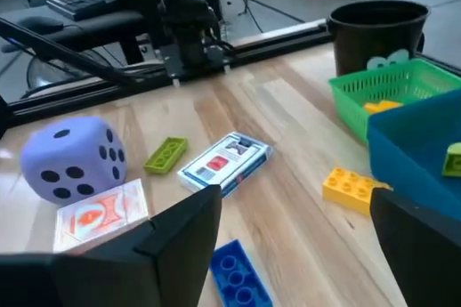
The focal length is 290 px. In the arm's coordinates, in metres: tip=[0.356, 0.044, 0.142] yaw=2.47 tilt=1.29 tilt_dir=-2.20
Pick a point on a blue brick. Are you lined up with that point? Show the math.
Blue brick: at (237, 272)
Spot straight below the gripper: below the image
Gap right in the image ≈ -0.057 m
Gap up in the image ≈ 0.051 m
Image right, in the arm's axes = (cos(yaw), sin(yaw)) = (cos(2.47), sin(2.47)) = (-0.783, 0.622)
Image up, in the arm's axes = (-sin(yaw), cos(yaw)) = (-0.622, -0.783)
Move = gap right × image right + gap up × image up = -0.057 × (-0.783, 0.622) + 0.051 × (-0.622, -0.783) = (0.013, -0.075) m
New position = tip + move = (0.356, 0.044) + (0.013, -0.075) = (0.369, -0.031) m
Distance to move = √(0.013² + (-0.075)²) = 0.076 m
Lined up (within 0.02 m)? 0.076 ≥ 0.02, so no
